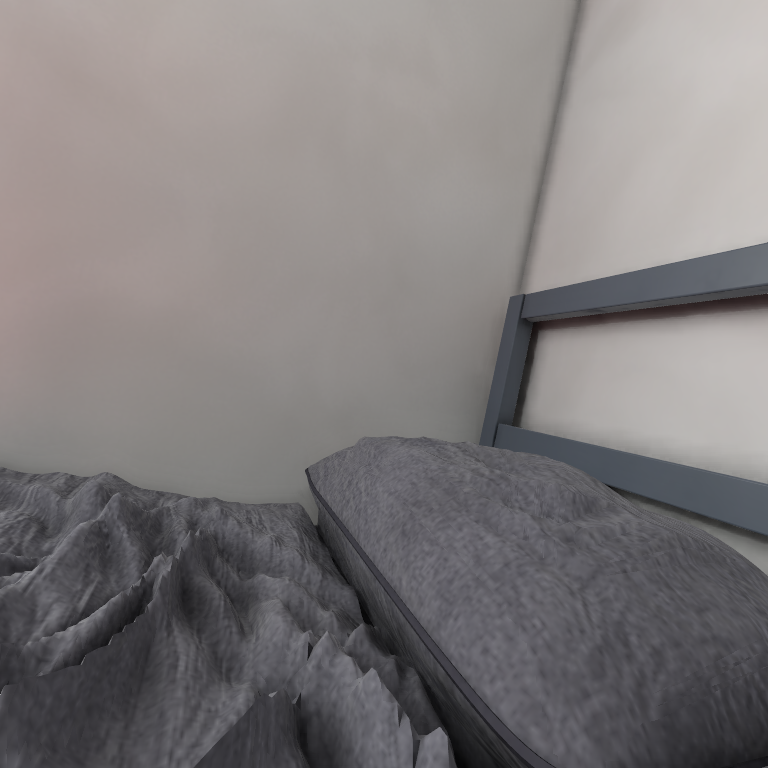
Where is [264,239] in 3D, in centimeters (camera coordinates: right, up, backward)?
(-21.6, 26.2, -78.1)

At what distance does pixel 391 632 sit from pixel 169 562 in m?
0.20

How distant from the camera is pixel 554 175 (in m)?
0.96

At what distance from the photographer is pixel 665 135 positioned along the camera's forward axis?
2.332 ft

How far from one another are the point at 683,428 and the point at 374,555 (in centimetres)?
46.4

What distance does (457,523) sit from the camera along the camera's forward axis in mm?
358

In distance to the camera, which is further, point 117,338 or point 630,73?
point 630,73

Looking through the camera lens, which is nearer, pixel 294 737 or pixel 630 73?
pixel 294 737

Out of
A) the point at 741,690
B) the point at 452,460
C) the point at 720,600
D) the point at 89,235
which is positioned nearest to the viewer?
the point at 741,690

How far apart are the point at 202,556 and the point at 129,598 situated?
0.12 metres

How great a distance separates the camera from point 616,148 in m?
0.81

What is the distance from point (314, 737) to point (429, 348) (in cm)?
71.5

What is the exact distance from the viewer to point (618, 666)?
0.24 metres

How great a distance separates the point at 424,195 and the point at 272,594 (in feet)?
2.56

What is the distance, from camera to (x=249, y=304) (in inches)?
30.60

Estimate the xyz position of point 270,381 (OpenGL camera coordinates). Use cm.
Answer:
(-21.0, 0.5, -79.7)

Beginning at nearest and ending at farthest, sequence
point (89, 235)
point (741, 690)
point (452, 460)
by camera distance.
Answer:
point (741, 690), point (452, 460), point (89, 235)

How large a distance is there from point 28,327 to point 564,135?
3.591ft

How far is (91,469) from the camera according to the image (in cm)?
70.3

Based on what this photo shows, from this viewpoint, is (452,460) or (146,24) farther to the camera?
(146,24)

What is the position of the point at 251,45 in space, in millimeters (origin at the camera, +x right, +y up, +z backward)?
(-232, 594, -756)

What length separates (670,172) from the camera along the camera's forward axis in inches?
27.07

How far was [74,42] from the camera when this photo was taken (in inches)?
26.22
